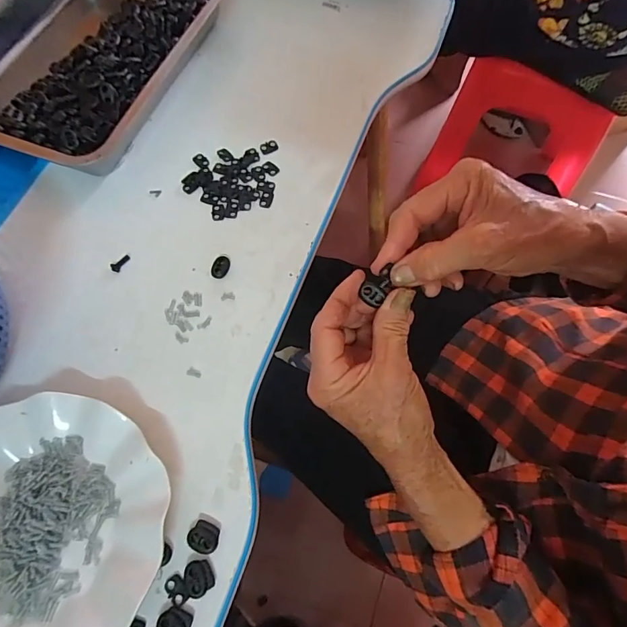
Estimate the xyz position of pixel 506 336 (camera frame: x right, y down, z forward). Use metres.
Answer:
(0.194, 0.023, 0.426)

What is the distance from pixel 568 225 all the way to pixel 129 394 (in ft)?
1.097

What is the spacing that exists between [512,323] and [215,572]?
351 millimetres

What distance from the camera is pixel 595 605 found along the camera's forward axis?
0.957 feet

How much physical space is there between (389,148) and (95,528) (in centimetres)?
125.8

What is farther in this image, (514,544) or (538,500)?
(538,500)

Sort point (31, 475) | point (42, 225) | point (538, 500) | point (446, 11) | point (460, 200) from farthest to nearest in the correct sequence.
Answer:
point (446, 11), point (42, 225), point (538, 500), point (31, 475), point (460, 200)

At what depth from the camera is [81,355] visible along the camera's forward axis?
35.4cm

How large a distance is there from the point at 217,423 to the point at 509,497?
0.809ft

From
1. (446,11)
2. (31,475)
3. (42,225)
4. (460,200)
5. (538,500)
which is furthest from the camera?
(446,11)

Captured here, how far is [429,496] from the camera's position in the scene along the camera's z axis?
27.9 centimetres

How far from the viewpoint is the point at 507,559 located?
0.272 m

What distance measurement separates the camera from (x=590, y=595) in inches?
11.71

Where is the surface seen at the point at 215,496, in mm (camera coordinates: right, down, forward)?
(-71, 133, 308)

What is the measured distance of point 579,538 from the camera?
320 millimetres

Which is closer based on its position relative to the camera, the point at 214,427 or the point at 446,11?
the point at 214,427

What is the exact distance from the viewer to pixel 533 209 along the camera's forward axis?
24.9 cm

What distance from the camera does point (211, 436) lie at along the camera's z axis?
325 millimetres

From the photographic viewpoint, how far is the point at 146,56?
1.484ft

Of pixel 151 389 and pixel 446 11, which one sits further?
pixel 446 11

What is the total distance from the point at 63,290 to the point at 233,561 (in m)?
0.270

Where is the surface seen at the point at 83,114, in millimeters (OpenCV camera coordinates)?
(-226, -196, 411)

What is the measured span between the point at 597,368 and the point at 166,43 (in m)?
0.533
